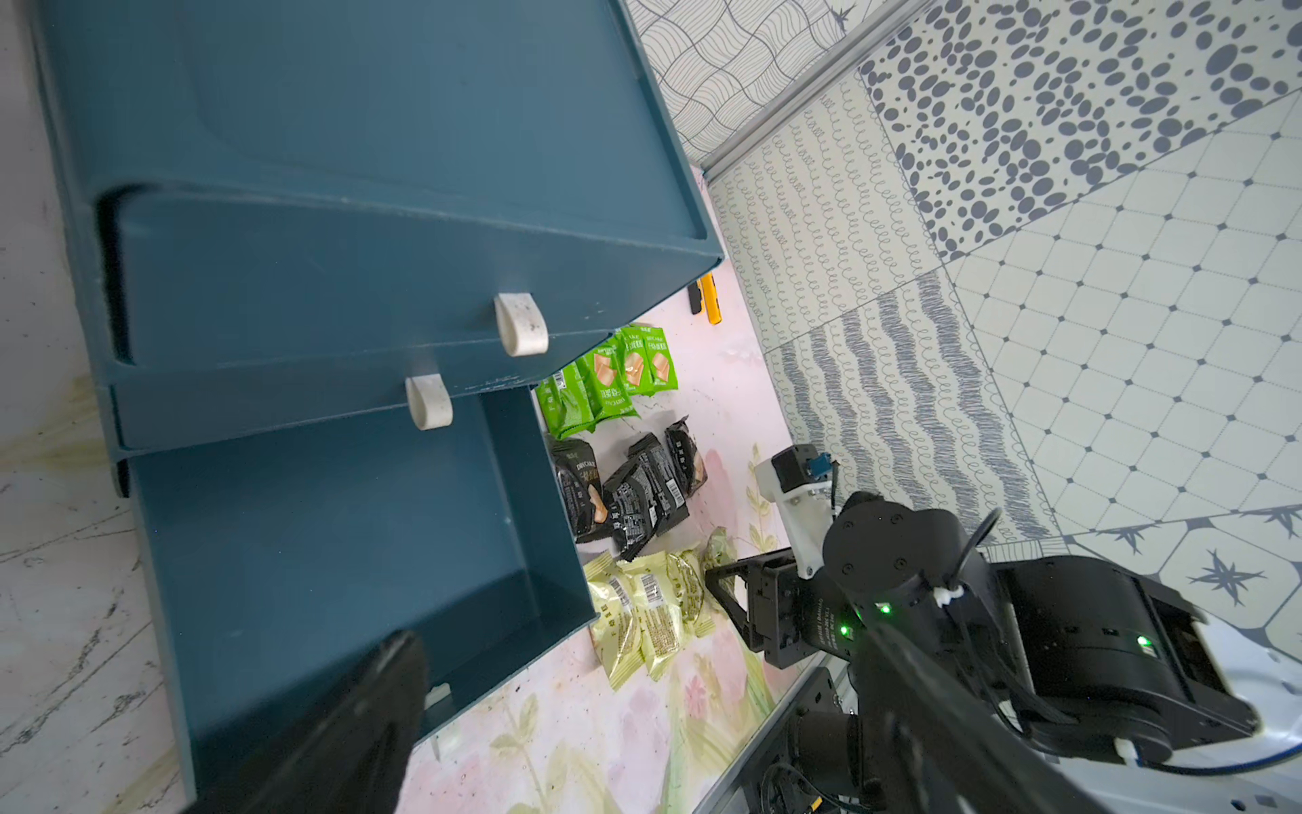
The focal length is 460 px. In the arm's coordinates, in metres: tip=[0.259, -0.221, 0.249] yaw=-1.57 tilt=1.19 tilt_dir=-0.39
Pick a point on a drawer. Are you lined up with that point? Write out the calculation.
Drawer: at (336, 532)
Spot straight below the gripper: (344, 687)
Offset right in the image ≈ -0.026 m
Offset up in the image ≈ 0.070 m
Image right, in the arm's axes = (cos(yaw), sin(yaw)) = (cos(-1.57), sin(-1.57)) = (0.001, -1.000)
Image up, in the arm's axes = (-sin(yaw), cos(yaw)) = (1.000, 0.001)
Move = offset right × image right + offset up × image up = -0.026 × (0.001, -1.000) + 0.070 × (1.000, 0.001) = (0.070, 0.026) m
Goal = tip + move = (0.259, -0.221) + (0.070, 0.026) = (0.329, -0.195) m
Distance to move = √(0.070² + 0.026²) = 0.075 m
Lined up (within 0.02 m)? 0.075 ≥ 0.02, so no
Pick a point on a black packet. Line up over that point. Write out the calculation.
Black packet: at (648, 450)
Spot straight below the gripper: (344, 687)
Offset right in the image ≈ 0.207 m
Offset up in the image ≈ 0.190 m
Image right, in the arm's axes = (cos(yaw), sin(yaw)) = (cos(-1.57), sin(-1.57)) = (0.001, -1.000)
Image up, in the arm's axes = (-sin(yaw), cos(yaw)) = (1.000, 0.001)
Move = offset right × image right + offset up × image up = 0.207 × (0.001, -1.000) + 0.190 × (1.000, 0.001) = (0.190, -0.207) m
Goal = tip + move = (0.259, -0.221) + (0.190, -0.207) = (0.449, -0.428) m
Distance to move = √(0.190² + (-0.207)²) = 0.281 m
Lined up to begin with (within 0.02 m)? 0.281 ≥ 0.02, so no
